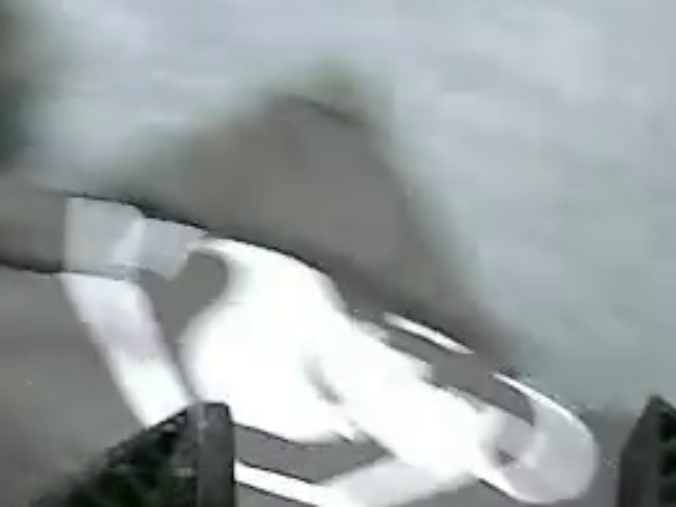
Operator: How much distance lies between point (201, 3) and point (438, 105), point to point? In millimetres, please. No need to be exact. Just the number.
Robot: 76
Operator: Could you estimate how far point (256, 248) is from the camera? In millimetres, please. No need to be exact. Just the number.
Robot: 332
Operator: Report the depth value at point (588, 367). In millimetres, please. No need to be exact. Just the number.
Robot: 347
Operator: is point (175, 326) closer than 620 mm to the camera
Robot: Yes
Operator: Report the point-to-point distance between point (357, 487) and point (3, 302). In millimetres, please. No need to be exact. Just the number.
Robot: 108
